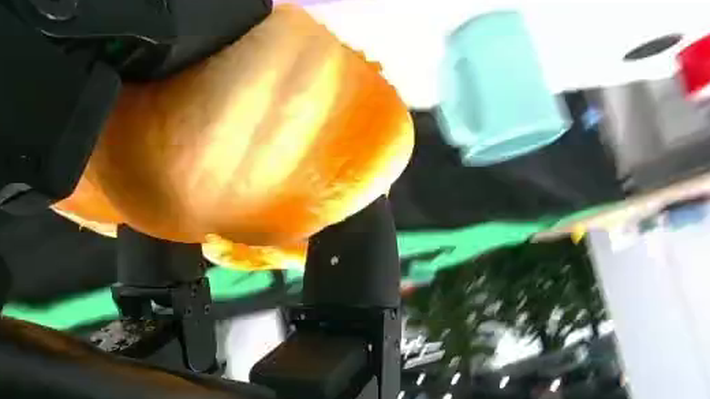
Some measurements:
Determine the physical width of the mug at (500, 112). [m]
0.08 m
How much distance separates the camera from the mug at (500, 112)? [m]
0.40 m
